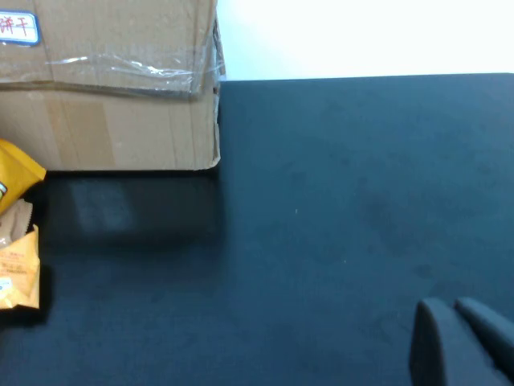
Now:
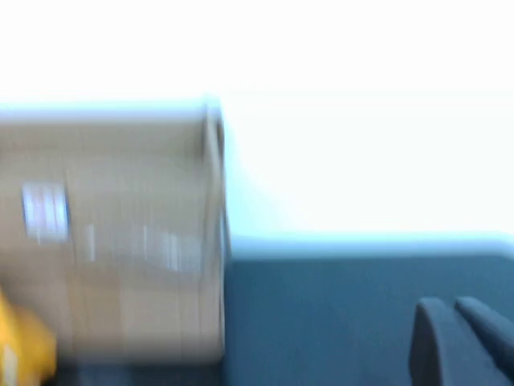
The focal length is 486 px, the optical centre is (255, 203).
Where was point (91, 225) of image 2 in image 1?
[63, 26]
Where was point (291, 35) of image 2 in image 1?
out of view
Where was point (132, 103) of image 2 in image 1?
out of view
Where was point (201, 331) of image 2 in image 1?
[194, 152]
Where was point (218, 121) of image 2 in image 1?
out of view
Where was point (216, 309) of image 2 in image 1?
[209, 129]
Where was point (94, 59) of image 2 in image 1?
out of view
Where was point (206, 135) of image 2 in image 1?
out of view
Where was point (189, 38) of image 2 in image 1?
out of view
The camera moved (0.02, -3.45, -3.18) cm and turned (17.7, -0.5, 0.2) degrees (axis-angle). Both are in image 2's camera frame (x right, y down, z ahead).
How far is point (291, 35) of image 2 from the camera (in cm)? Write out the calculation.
In image 1: out of view, so can't triangulate
Depth: about 60.2 cm
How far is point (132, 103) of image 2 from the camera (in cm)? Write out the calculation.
In image 1: out of view, so can't triangulate
Depth: about 60.7 cm
